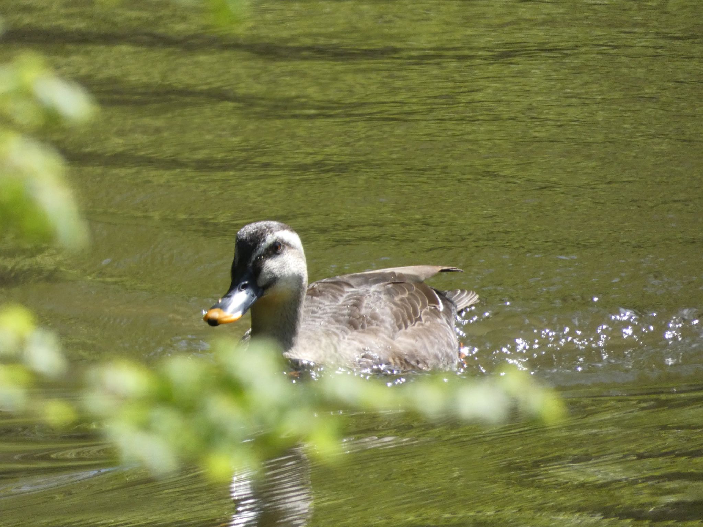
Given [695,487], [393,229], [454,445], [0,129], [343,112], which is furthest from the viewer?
[343,112]

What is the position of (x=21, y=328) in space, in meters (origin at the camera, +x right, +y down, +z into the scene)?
(-0.70, 0.14, 4.27)

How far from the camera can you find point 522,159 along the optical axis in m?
20.4

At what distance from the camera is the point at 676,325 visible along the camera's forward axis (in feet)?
51.0

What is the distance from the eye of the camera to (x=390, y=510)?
7.78 meters

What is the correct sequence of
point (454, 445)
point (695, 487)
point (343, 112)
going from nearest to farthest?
point (695, 487)
point (454, 445)
point (343, 112)

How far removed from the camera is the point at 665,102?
21937 mm

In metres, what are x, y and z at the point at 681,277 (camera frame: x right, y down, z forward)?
(2.73, 0.12, 16.66)

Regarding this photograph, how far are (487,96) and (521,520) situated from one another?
15982mm

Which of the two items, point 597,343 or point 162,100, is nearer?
point 597,343

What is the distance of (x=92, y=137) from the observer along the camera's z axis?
22.4m

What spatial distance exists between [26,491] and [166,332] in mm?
6468

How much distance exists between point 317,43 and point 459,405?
71.9ft

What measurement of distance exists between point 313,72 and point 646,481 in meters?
17.0

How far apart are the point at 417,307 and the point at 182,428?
1169 cm

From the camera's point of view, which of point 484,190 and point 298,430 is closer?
point 298,430

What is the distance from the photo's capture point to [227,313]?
12.8m

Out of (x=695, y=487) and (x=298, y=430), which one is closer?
(x=298, y=430)

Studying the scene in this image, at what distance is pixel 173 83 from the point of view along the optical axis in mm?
24625

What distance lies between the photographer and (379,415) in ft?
36.2

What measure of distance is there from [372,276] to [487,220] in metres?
3.12

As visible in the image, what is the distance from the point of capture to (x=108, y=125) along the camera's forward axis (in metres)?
22.7

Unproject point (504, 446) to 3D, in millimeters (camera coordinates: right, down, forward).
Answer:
(716, 854, 9398)
